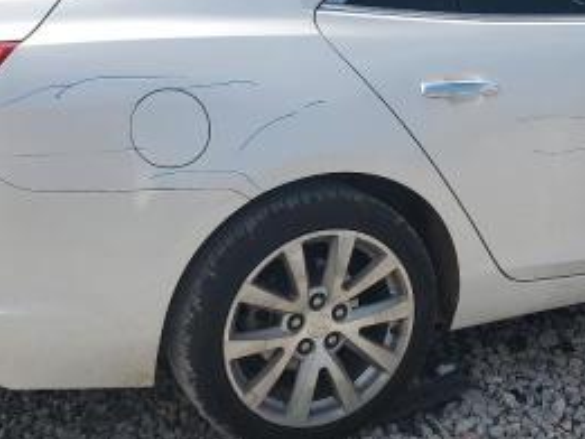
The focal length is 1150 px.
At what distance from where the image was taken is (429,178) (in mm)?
3120

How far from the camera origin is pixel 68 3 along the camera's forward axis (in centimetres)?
294

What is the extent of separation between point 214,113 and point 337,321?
26.9 inches

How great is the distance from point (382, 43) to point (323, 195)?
44 centimetres

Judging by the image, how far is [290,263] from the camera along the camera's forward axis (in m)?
3.05

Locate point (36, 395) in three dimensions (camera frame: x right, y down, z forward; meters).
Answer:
(-0.75, 0.52, 3.64)

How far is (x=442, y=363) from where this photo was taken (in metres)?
3.76

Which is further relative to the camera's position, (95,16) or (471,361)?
(471,361)

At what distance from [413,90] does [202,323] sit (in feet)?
2.68

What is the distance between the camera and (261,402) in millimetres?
3151

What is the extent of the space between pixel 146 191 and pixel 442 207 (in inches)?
32.6

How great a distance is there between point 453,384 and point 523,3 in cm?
120

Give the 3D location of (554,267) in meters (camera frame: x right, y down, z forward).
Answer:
(0.79, 0.15, 3.43)

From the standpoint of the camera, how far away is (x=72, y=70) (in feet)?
9.25

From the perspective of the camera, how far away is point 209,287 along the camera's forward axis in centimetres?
297

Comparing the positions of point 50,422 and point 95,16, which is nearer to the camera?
point 95,16

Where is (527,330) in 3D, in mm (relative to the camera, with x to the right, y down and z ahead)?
(819, 390, 3983)

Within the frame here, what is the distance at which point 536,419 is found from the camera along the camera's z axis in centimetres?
342

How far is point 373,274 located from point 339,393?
35 centimetres

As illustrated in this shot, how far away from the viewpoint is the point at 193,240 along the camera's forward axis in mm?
2926
